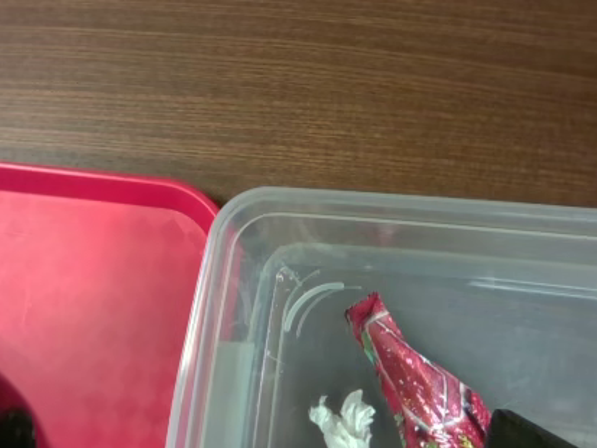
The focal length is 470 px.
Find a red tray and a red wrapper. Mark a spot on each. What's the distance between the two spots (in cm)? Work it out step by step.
Red tray: at (13, 268), depth: about 27.4 cm
Red wrapper: at (441, 412), depth: about 21.3 cm
Offset in the image plane: about 23.6 cm
Depth offset = 27.4 - 21.3 = 6.1 cm
Total distance = sqrt(offset in the image plane^2 + depth offset^2) = sqrt(23.6^2 + 6.1^2) = 24.4 cm
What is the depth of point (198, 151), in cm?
27.2
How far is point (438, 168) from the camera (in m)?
0.25
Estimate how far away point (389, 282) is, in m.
0.24
